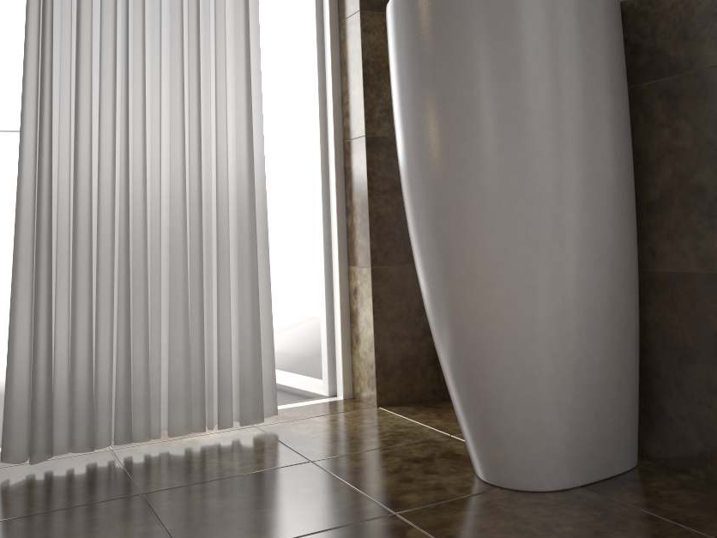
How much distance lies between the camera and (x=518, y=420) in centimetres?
133

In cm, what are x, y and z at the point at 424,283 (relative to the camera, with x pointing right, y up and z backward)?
(12, -2, -141)

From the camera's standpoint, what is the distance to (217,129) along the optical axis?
1773 millimetres

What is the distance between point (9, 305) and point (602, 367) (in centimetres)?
336

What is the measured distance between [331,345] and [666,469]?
3.25 feet

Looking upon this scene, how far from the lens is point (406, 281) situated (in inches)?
81.7

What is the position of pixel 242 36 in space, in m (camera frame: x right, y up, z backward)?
(-0.29, 0.57, -1.78)

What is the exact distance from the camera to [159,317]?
1729 millimetres

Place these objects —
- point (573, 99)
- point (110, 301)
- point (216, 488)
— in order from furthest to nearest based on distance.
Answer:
point (110, 301) → point (216, 488) → point (573, 99)

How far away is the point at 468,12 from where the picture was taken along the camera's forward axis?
1.23 meters

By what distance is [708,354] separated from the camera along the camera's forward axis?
1.36 m

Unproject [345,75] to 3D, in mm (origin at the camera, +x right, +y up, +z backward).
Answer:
(-39, 555, -2095)

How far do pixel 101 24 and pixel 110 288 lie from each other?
60 cm

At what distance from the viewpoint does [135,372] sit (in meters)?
1.70

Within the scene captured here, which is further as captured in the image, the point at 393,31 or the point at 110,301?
the point at 110,301

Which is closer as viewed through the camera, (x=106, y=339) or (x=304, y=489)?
(x=304, y=489)

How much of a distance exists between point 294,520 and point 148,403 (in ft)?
1.86

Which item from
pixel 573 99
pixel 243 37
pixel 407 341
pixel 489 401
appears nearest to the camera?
pixel 573 99

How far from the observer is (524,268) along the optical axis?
4.13ft

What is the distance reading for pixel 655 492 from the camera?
1346 millimetres

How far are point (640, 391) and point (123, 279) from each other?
109 centimetres

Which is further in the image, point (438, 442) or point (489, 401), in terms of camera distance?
point (438, 442)

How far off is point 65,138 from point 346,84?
814mm
